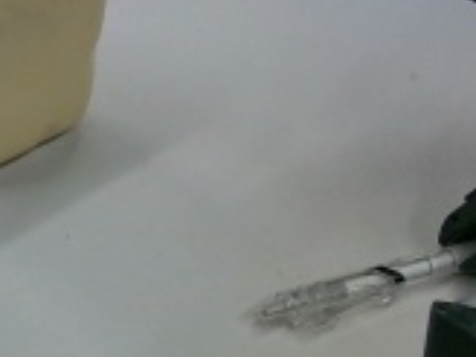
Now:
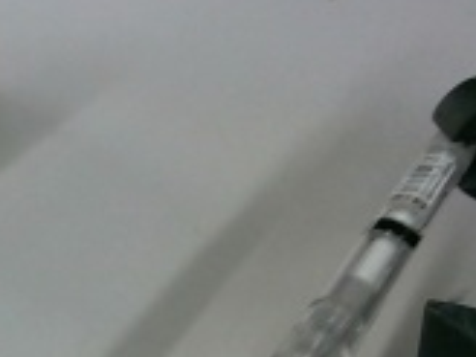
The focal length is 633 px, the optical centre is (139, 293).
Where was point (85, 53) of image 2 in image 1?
[180, 95]
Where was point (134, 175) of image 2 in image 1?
[221, 215]
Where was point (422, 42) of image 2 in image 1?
out of view
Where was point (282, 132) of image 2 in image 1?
[368, 193]
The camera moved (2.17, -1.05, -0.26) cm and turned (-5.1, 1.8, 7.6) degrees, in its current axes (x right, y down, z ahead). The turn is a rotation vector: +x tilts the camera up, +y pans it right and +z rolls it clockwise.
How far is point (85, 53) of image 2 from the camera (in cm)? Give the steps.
Match in image 1: (180, 95)
Lens distortion: small
Corrected for the turn = (180, 95) rotated by (5.1, -1.8, -7.6) degrees = (130, 29)
Disparity in x = 130 - 85 = 45 px
Pixels from centre = 130 - 139 = -9 px
Depth = (focal length * move right - pixels from centre * move ahead) / disparity = (633 * 2.17 - (-9) * (-0.26)) / 45 = (1373.61 - 2.34) / 45 = 1371.27 / 45 = 30.5 cm
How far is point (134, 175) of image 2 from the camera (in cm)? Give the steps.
Match in image 1: (221, 215)
Lens distortion: small
Corrected for the turn = (221, 215) rotated by (5.1, -1.8, -7.6) degrees = (187, 148)
Disparity in x = 187 - 134 = 53 px
Pixels from centre = 187 - 139 = 48 px
Depth = (focal length * move right - pixels from centre * move ahead) / disparity = (633 * 2.17 - 48 * (-0.26)) / 53 = (1373.61 - (-12.48)) / 53 = 1386.09 / 53 = 26.2 cm
